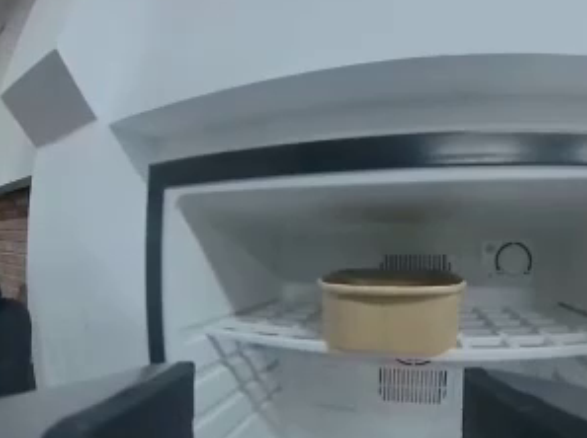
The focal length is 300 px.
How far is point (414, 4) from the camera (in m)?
0.44
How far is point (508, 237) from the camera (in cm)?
33.3
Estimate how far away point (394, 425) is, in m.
0.36
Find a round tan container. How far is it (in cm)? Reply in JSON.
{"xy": [390, 312], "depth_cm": 18.3}
